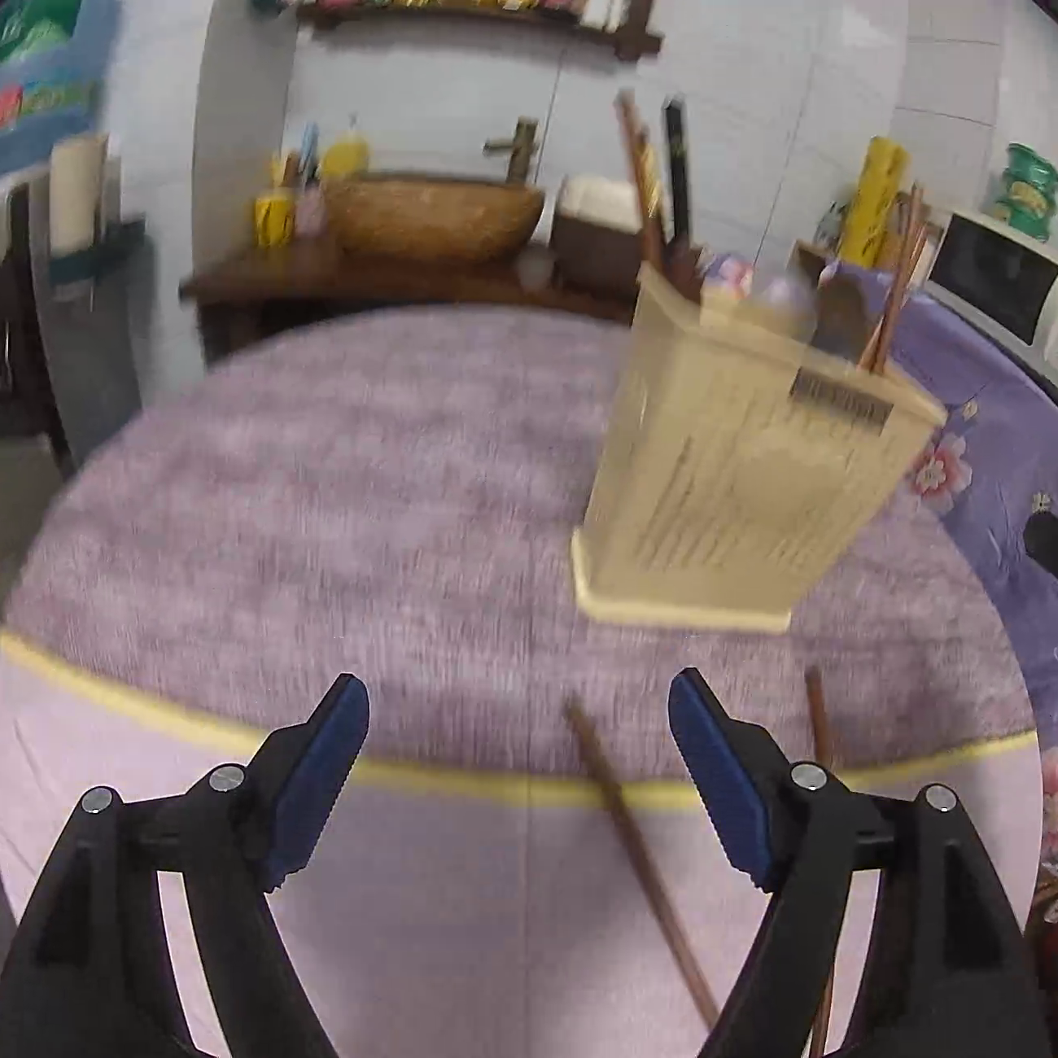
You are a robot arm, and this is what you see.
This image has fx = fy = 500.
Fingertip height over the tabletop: 7.5 cm.
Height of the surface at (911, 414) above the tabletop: 14.7 cm.
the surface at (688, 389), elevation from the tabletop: 12.7 cm.
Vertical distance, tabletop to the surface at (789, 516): 8.1 cm.
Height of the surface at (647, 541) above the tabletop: 5.3 cm.
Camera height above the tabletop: 19.0 cm.
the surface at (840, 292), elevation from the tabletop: 17.5 cm.
